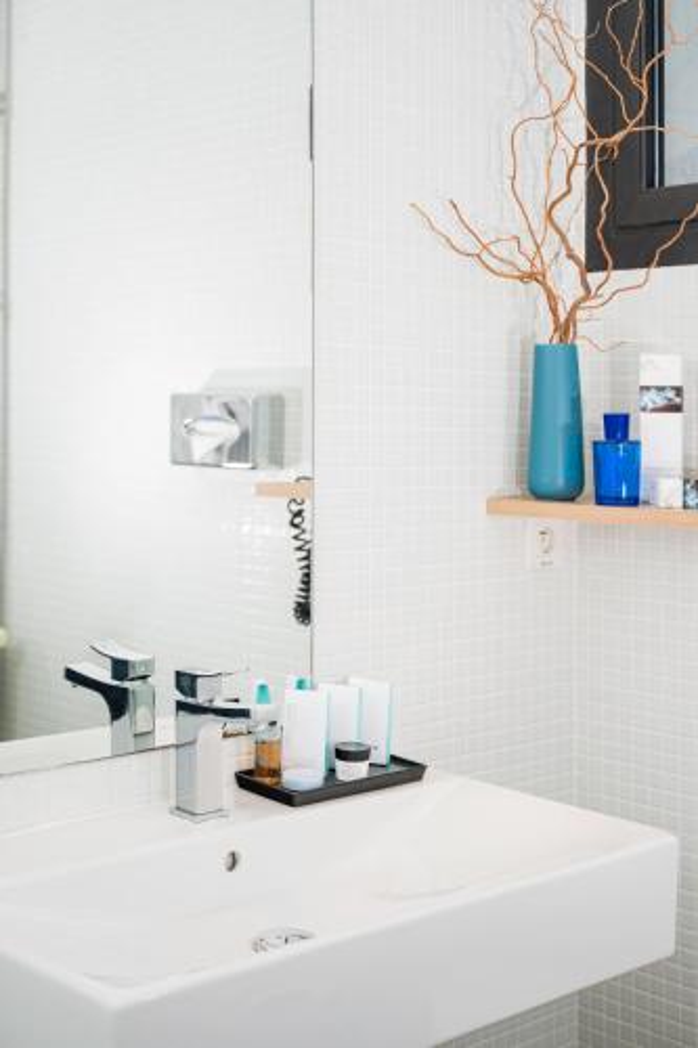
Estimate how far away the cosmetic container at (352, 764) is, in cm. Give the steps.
Endpoints: (351, 741), (351, 781)
Real size ≈ 5.6 cm
Size in pixels = 781 - 741 = 40 px
Focal length ≈ 1430 px
Distance from the camera = focal length · real size / size in pixels = 1430 · 5.6 / 40 = 200.2 cm
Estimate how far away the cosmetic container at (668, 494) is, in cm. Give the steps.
Endpoints: (648, 492), (683, 492)
Real size ≈ 5.6 cm
Size in pixels = 683 - 648 = 35 px
Distance from the camera = focal length · real size / size in pixels = 1430 · 5.6 / 35 = 228.8 cm
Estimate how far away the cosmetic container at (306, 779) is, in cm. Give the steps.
Endpoints: (281, 779), (324, 779)
Real size ≈ 6.0 cm
Size in pixels = 324 - 281 = 43 px
Distance from the camera = focal length · real size / size in pixels = 1430 · 6.0 / 43 = 199.5 cm
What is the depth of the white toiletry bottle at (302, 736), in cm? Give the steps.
Endpoints: (304, 689), (304, 771)
Real size ≈ 11.4 cm
Size in pixels = 771 - 689 = 82 px
Distance from the camera = focal length · real size / size in pixels = 1430 · 11.4 / 82 = 198.8 cm
